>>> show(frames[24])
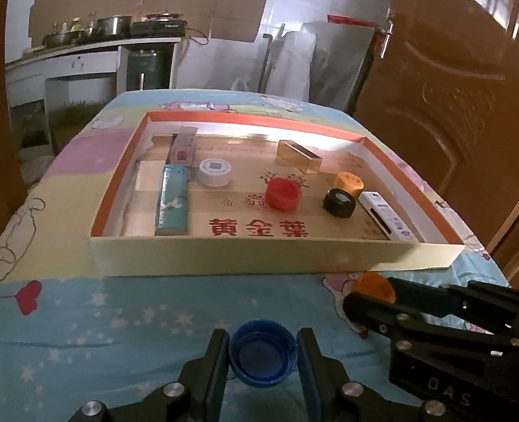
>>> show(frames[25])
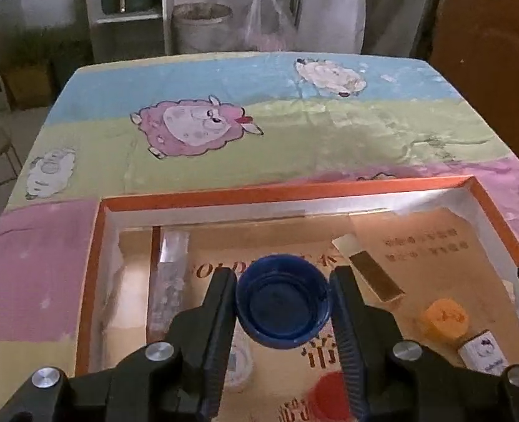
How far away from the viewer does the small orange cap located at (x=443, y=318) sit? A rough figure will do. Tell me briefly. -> 0.22 m from the camera.
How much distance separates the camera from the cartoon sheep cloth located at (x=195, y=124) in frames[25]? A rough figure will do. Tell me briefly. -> Maybe 0.38 m.
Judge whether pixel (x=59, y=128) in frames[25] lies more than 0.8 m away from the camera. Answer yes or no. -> no
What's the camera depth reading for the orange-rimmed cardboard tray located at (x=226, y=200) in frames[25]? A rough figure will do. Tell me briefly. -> 0.27 m from the camera.
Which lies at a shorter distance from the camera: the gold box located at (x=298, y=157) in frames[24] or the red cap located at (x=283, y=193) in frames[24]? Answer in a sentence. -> The red cap sits closer.
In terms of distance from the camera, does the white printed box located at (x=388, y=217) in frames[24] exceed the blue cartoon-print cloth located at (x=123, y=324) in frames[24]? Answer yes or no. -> yes
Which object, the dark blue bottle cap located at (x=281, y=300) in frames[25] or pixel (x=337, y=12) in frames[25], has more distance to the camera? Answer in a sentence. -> The farther one is pixel (x=337, y=12) in frames[25].
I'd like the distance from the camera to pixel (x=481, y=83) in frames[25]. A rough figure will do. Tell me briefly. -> Roughly 0.78 m.
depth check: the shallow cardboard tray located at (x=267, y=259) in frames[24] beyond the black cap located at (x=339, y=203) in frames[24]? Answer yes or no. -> no
